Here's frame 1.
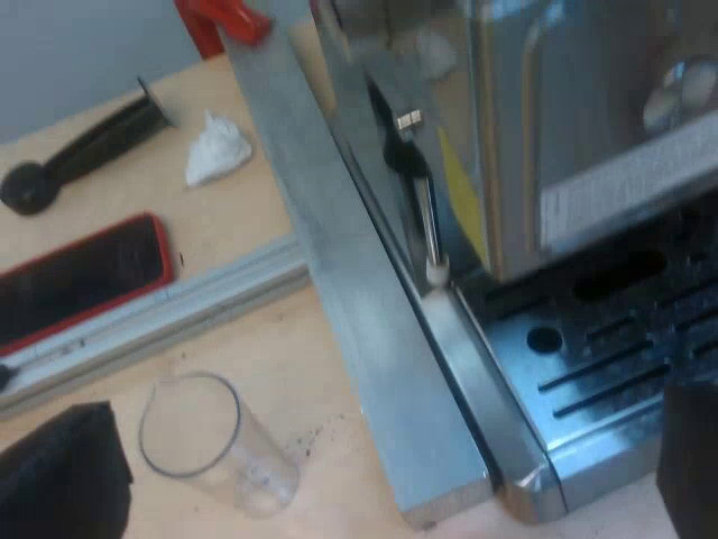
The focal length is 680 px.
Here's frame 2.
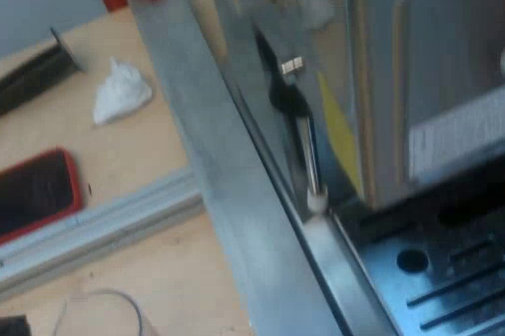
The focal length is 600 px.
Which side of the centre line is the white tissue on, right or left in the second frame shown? left
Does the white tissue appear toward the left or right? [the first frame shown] left
